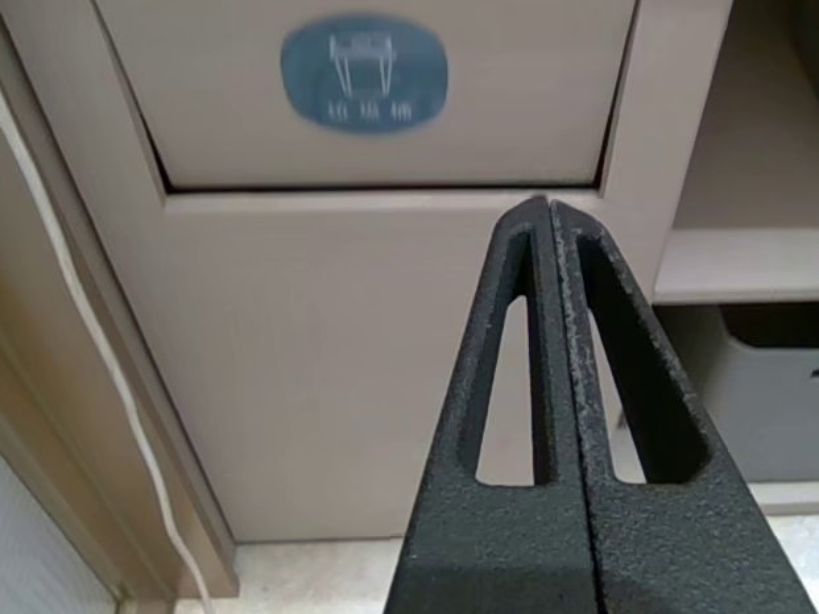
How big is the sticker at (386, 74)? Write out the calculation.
Physical size ≈ 9.8 cm
Opposite edges: (281, 74), (447, 74)
Size in pixels = 447 - 281 = 166 px
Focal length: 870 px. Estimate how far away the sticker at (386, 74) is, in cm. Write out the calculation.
Depth = focal length × physical size / size in pixels = 870 × 9.8 / 166 = 51.4 cm
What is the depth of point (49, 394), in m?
0.665
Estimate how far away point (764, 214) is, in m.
0.761
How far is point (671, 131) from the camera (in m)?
0.553
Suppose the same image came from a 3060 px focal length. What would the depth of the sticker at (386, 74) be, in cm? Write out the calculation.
Depth = focal length × physical size / size in pixels = 3060 × 9.8 / 166 = 180.7 cm
